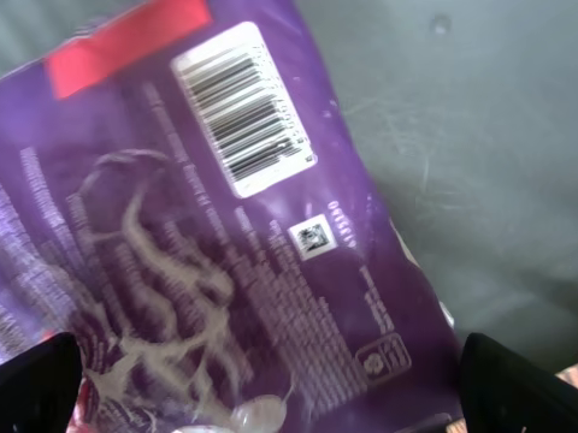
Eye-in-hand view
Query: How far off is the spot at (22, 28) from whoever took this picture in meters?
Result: About 0.13 metres.
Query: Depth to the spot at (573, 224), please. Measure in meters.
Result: About 0.13 metres.
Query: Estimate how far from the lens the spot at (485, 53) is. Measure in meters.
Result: About 0.12 metres.
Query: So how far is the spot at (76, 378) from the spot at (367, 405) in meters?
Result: About 0.07 metres.
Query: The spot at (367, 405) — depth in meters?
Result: About 0.09 metres.
